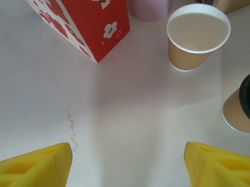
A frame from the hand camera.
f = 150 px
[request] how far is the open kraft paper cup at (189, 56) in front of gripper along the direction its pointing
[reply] 16.1 cm in the pointing direction.
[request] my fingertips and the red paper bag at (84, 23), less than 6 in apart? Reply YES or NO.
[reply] NO.
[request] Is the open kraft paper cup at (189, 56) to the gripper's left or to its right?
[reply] The answer is right.
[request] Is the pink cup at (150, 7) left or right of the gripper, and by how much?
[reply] About 4.9 cm right, I think.
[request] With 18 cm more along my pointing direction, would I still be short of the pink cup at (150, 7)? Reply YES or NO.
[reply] YES.
